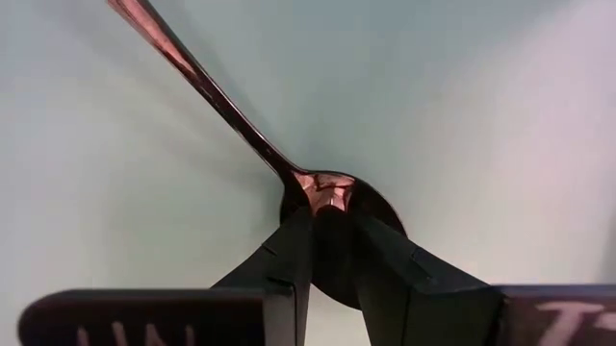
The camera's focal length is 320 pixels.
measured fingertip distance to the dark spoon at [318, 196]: 1.2 cm.
